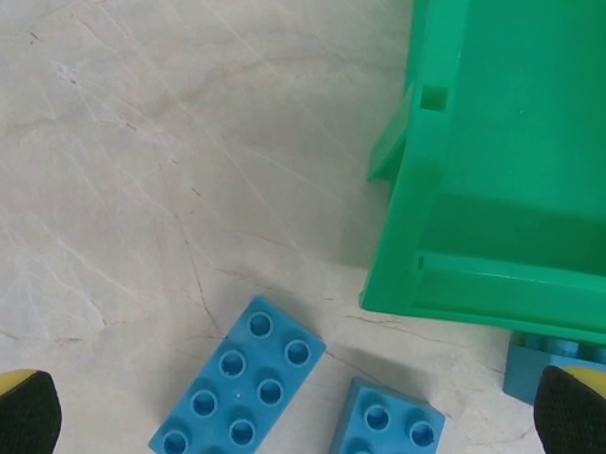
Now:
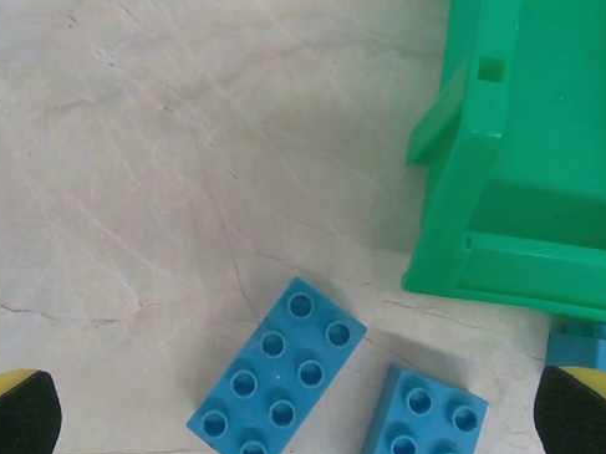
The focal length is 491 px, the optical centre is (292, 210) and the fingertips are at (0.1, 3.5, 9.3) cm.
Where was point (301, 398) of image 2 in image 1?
[261, 416]
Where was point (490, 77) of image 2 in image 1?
[433, 106]
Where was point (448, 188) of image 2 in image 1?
[396, 213]
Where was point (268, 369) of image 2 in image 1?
[228, 389]
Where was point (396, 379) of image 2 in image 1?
[355, 396]
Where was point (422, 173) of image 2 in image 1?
[384, 188]
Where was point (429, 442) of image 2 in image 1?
out of view
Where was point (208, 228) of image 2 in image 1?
[172, 245]
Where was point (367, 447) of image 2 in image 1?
out of view
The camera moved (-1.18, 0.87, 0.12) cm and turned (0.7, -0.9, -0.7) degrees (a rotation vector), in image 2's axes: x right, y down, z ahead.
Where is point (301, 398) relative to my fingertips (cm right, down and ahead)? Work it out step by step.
Match in image 1: (261, 416)
Lens distortion: small
Without the rotation = (261, 416) rotated by (-0.7, 0.9, 0.7) degrees = (266, 423)
Shift in x = 266 − 301 = -35 px
Pixels from centre = 266 − 292 = -26 px
Depth = (focal length × move right − pixels from centre × move ahead) ÷ shift = (491 × (-1.18) − (-26) × 0.12) ÷ (-35) = (-579.38 − (-3.12)) ÷ (-35) = -576.26 ÷ (-35) = 16.5 cm
Right of the camera = (x − centre x) × depth ÷ focal length = (301 − 292) × 16.5 ÷ 491 = 0.3 cm
Down from the camera = (y − centre y) × depth ÷ focal length = (398 − 210) × 16.5 ÷ 491 = 6.3 cm
From the fingertips = (right, down, depth) − fingertips = (0.3, 6.3, 16.5) − (0.1, 3.5, 9.3) = (0.2, 2.8, 7.2) cm
Would the fingertips close on that exact spot? no
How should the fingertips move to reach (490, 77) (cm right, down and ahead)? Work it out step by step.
Match in image 1: (433, 106)
Lens distortion: small
Without the rotation = (433, 106) rotated by (-0.7, 0.9, 0.7) degrees = (442, 114)
Shift in x = 442 − 490 = -48 px
Pixels from centre = 442 − 292 = 150 px
Depth = (focal length × move right − pixels from centre × move ahead) ÷ shift = (491 × (-1.18) − 150 × 0.12) ÷ (-48) = (-579.38 − 18) ÷ (-48) = -597.38 ÷ (-48) = 12.4 cm
Right of the camera = (x − centre x) × depth ÷ focal length = (490 − 292) × 12.4 ÷ 491 = 5.0 cm
Down from the camera = (y − centre y) × depth ÷ focal length = (77 − 210) × 12.4 ÷ 491 = -3.4 cm
From the fingertips = (right, down, depth) − fingertips = (5.0, -3.4, 12.4) − (0.1, 3.5, 9.3) = (4.9, -6.9, 3.1) cm
Would the fingertips close on that exact spot? no
